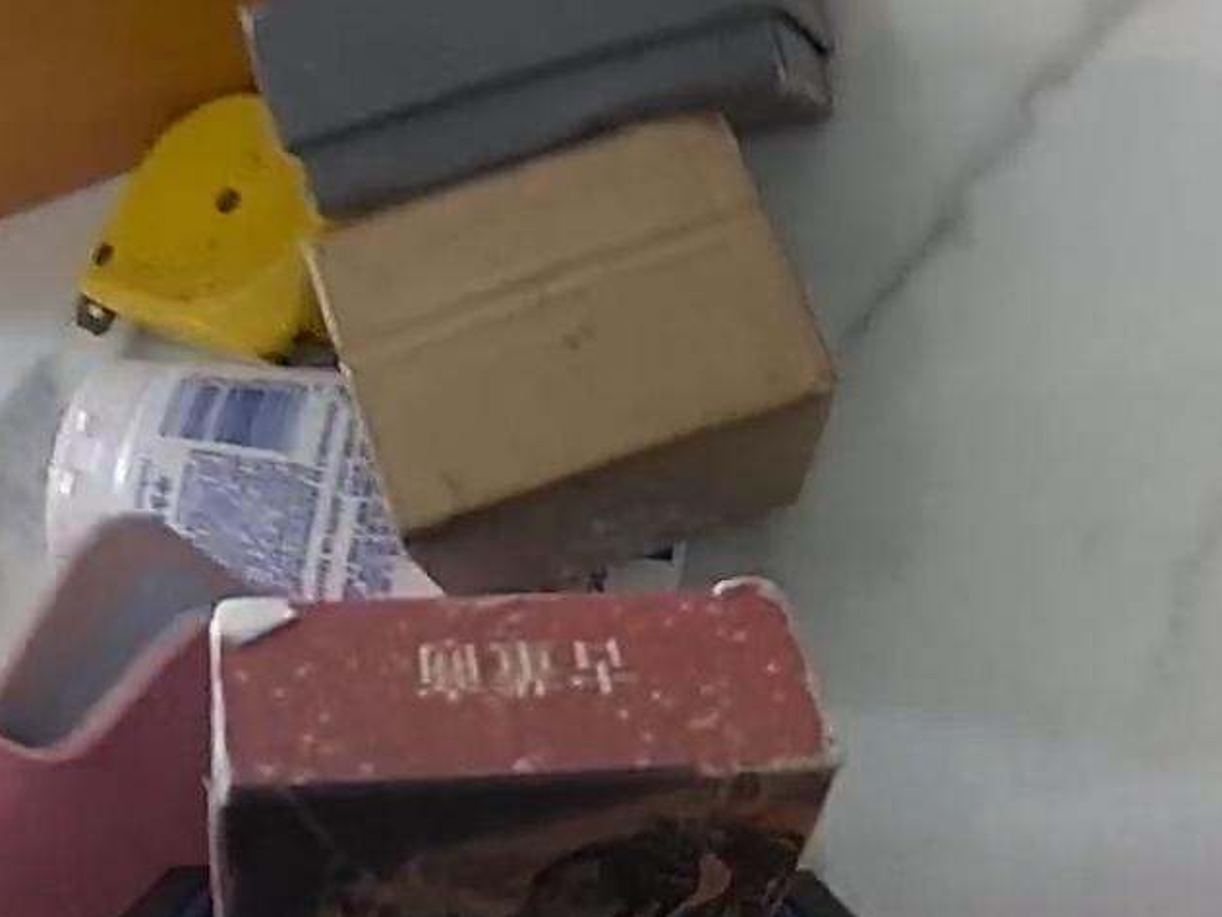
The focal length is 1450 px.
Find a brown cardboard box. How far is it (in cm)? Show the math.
Location: (590, 368)
Endpoints: (370, 433), (797, 284)
Span in the image = sqrt((797 - 370)^2 + (433 - 284)^2) = 452 px
Actual span: about 5.7 cm
Depth = focal length * actual span / span in the image = 1450 * 5.7 / 452 = 18.3 cm
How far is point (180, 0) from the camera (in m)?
0.245
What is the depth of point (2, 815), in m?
0.153
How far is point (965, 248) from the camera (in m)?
0.231
